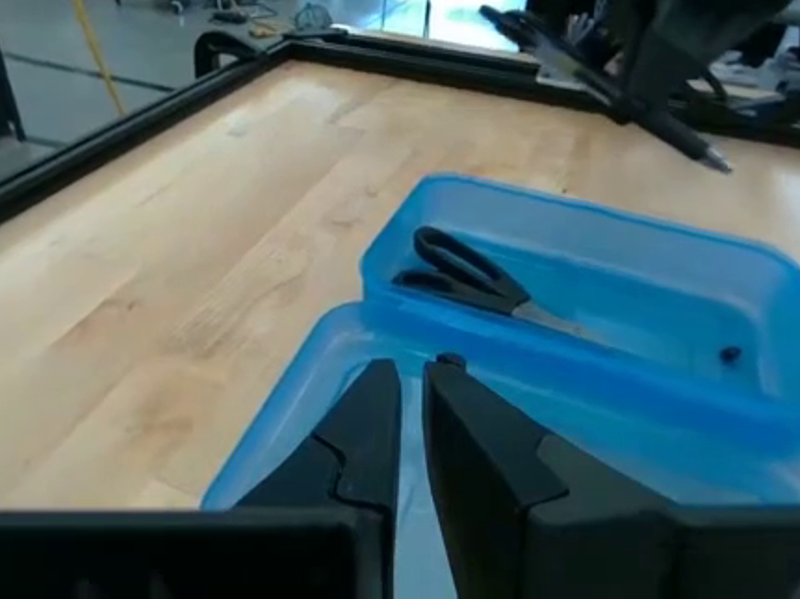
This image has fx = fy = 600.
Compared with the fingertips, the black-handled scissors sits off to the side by 5.8cm right.
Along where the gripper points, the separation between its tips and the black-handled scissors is 22.8cm.
